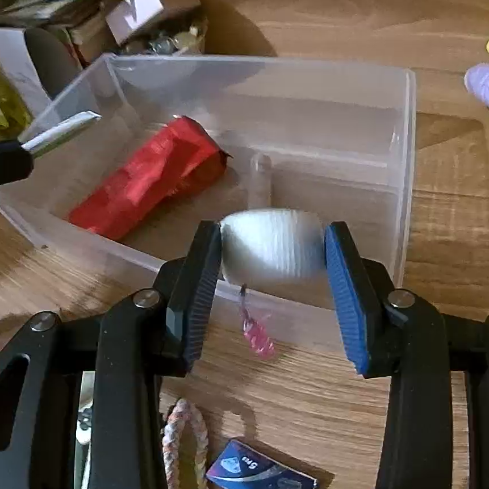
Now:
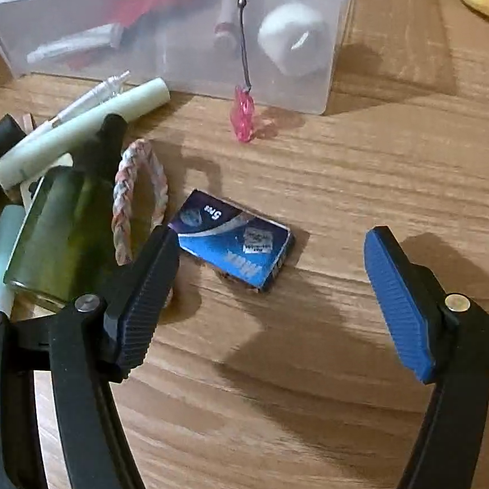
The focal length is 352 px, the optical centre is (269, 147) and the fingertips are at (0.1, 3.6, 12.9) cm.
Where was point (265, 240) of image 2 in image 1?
[295, 488]
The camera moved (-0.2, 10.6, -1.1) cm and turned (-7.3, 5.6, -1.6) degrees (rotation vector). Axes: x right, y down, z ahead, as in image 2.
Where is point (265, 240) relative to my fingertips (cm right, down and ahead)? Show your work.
Match in image 1: (295, 488)
Lens distortion: too large to triangulate
Depth: about 13.4 cm
Right of the camera = (x - centre x) * depth / focal length = (265 - 269) * 13.4 / 352 = -0.2 cm
Down from the camera = (y - centre y) * depth / focal length = (240 - 147) * 13.4 / 352 = 3.5 cm
From the fingertips = (right, down, depth) - fingertips = (-0.2, 3.5, 13.4) - (0.1, 3.6, 12.9) = (-0.3, -0.1, 0.5) cm
Between the fingers? yes
